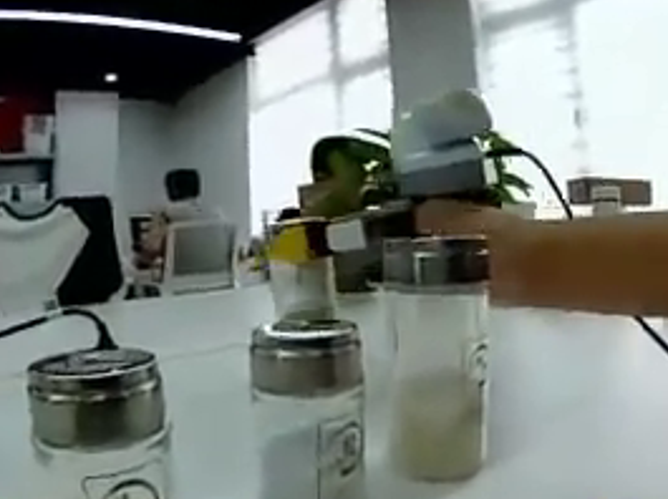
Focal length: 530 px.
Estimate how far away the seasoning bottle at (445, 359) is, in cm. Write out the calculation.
Physical size ≈ 4.4 cm
Edges: (394, 359), (485, 359)
Apparent size = 485 - 394 = 91 px
Distance = focal length * physical size / apparent size = 530 * 4.4 / 91 = 25.6 cm
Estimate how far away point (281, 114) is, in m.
4.10
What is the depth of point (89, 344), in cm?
64.5
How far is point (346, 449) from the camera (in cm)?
19.6
